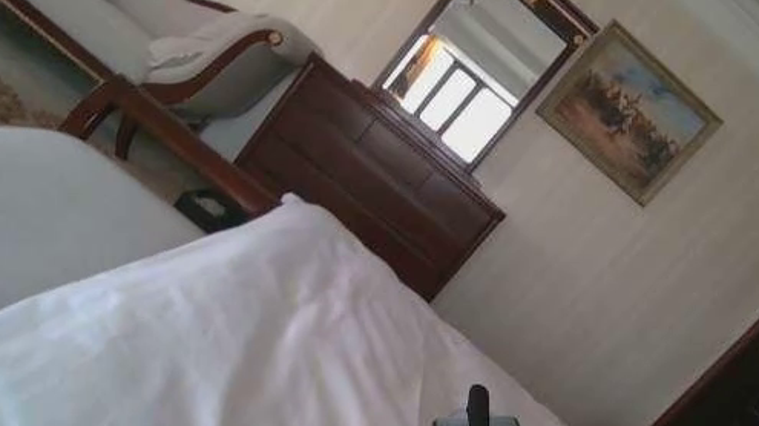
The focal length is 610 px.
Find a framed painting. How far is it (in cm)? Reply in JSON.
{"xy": [621, 108], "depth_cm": 325.1}
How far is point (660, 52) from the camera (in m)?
3.192
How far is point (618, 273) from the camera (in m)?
3.456
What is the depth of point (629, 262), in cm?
344.1
